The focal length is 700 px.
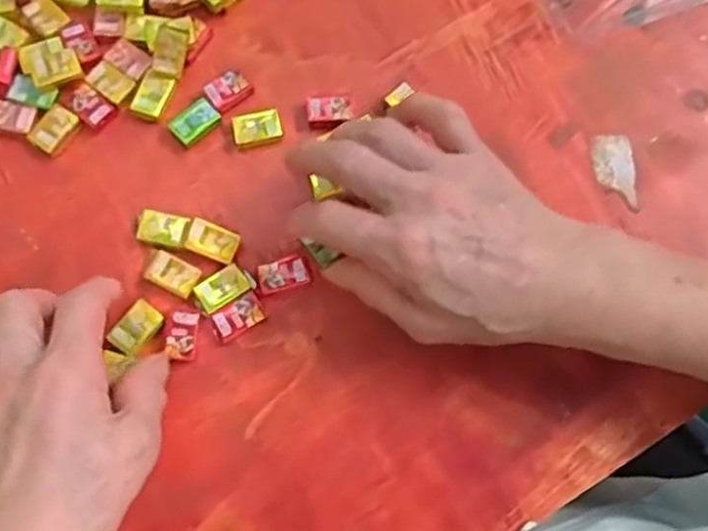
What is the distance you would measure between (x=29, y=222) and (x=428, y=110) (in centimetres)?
21.9

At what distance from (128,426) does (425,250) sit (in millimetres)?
141

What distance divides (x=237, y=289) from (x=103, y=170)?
103mm

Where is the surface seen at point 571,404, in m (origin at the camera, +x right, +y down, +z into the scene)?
(0.110, 0.070, 0.354)

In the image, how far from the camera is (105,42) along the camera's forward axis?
396mm

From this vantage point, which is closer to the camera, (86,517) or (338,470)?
(86,517)

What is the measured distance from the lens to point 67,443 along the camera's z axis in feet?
0.88

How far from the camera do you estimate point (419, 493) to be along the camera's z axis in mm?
341

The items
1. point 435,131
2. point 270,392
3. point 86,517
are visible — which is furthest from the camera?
point 270,392

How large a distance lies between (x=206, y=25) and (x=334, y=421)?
233 millimetres

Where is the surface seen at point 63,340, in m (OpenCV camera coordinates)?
(-0.118, 0.030, 0.286)

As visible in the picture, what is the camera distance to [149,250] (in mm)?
369

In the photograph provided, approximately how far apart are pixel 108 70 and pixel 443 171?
0.21 metres

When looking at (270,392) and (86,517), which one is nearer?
(86,517)

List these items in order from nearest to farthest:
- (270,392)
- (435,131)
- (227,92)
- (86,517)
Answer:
(86,517) < (435,131) < (270,392) < (227,92)

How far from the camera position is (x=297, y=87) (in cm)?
39.7

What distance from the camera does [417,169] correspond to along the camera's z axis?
0.30m

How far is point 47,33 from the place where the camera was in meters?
0.40

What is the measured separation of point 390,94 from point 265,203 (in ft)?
0.30

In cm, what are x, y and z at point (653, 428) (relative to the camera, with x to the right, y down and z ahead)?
(15.1, 8.2, 35.2)

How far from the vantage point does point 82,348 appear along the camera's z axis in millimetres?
290

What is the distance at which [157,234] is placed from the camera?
36.5 cm

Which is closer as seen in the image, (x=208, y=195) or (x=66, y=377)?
(x=66, y=377)
